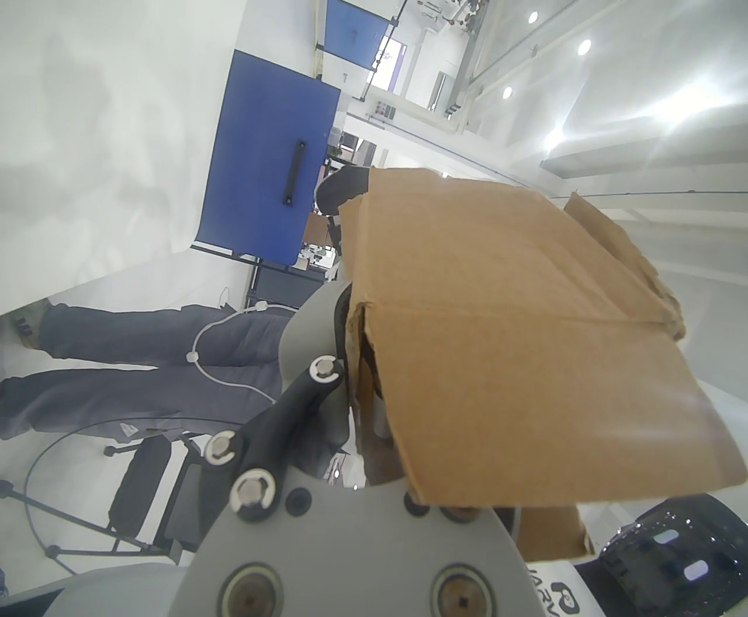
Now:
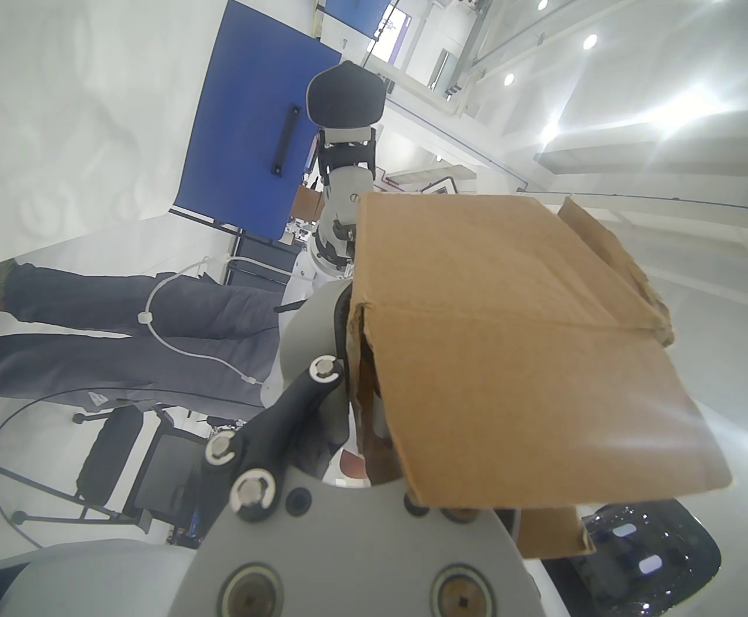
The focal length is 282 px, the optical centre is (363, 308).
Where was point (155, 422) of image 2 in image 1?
[182, 452]
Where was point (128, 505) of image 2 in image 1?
[159, 536]
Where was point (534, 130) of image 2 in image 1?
[538, 138]
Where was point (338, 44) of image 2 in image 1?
[339, 78]
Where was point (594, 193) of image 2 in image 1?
[606, 193]
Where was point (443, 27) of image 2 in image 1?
[437, 51]
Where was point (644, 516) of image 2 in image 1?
[687, 521]
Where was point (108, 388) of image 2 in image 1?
[139, 419]
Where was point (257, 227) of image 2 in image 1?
[271, 254]
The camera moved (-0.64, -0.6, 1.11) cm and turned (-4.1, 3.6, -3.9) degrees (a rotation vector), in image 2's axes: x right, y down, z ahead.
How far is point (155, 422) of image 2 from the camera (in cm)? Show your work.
Match in image 1: (182, 452)
Lens distortion: too large to triangulate
Depth ≈ 152.3 cm
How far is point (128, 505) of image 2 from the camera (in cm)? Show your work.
Match in image 1: (159, 536)
Lens distortion: too large to triangulate
Depth ≈ 108.4 cm
